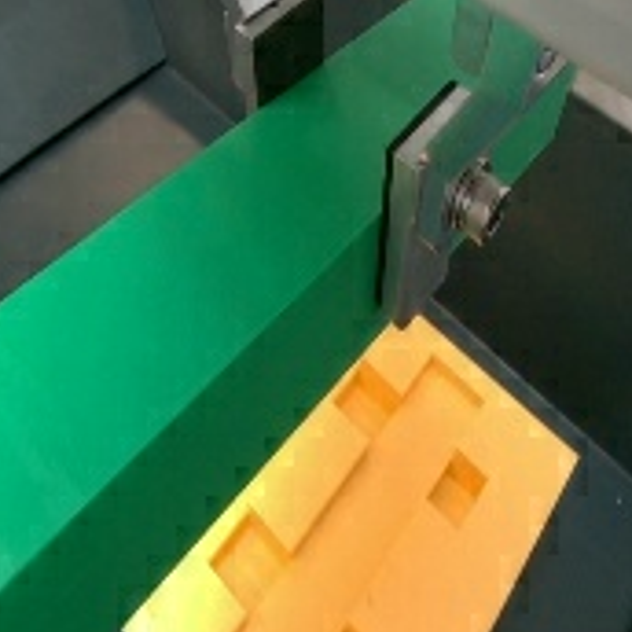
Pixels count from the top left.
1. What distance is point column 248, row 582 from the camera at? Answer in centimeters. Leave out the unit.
31.8
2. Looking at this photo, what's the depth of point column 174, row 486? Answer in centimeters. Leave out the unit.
9.7
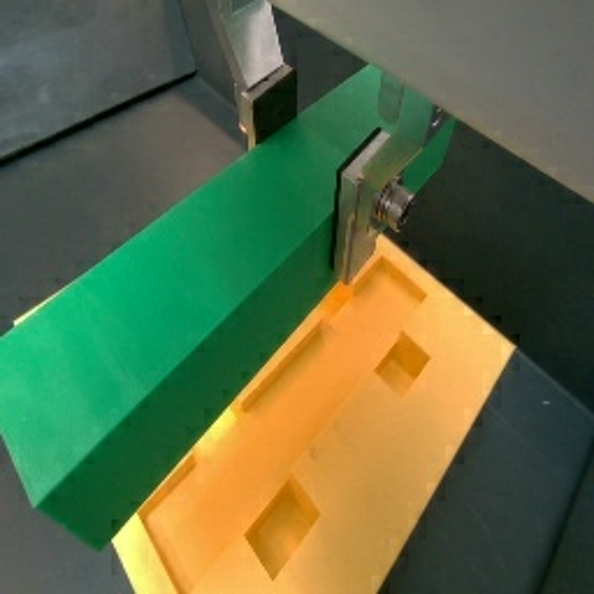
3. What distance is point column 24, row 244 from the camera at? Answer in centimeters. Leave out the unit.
33.4
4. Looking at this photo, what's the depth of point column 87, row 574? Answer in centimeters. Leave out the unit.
20.8
